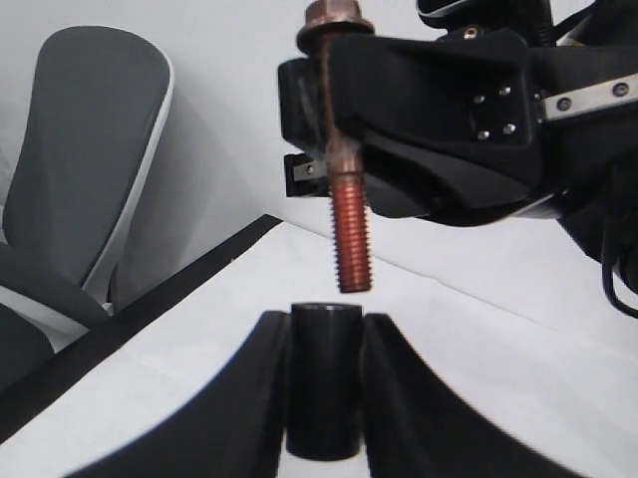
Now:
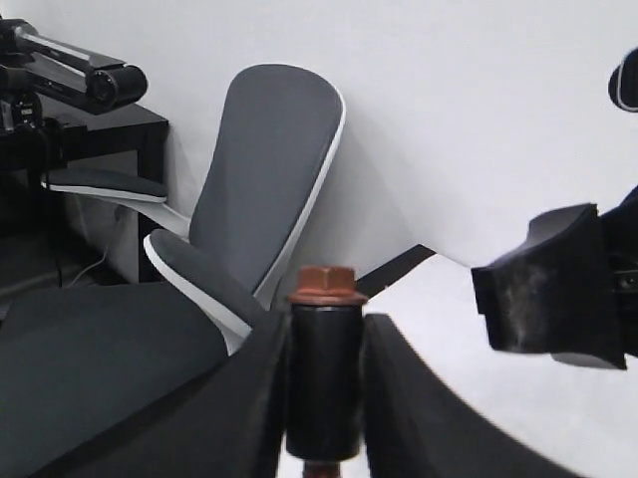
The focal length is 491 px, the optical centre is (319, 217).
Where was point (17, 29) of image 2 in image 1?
out of view
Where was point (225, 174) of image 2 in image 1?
[41, 153]
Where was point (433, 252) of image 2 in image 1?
[279, 220]
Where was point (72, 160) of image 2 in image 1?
out of view
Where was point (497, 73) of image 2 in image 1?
hidden
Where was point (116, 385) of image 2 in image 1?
out of view
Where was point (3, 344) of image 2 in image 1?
out of view
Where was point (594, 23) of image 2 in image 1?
out of view
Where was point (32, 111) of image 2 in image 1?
out of view
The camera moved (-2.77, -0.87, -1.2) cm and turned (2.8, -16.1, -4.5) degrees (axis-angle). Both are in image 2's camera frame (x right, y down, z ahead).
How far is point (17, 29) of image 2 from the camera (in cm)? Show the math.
In image 1: out of view, so can't triangulate
Depth by eye: about 93.8 cm
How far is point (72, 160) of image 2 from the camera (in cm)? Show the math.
In image 1: out of view, so can't triangulate
Depth by eye: about 108.0 cm
